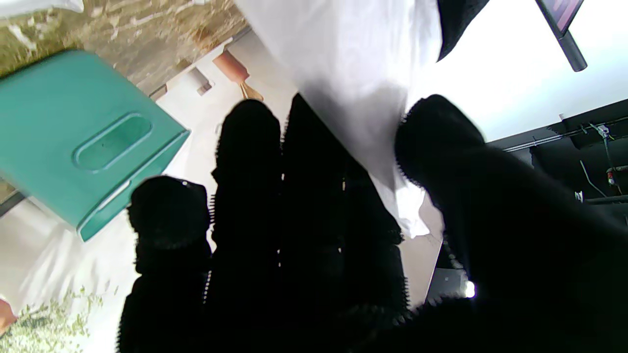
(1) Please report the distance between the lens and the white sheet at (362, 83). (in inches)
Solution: 3.3
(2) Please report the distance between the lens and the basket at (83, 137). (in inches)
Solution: 10.1
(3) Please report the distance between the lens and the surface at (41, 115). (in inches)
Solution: 9.7
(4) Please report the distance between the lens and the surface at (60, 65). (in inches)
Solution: 10.6
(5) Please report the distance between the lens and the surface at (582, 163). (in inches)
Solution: 84.3
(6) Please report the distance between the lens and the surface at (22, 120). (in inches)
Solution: 9.4
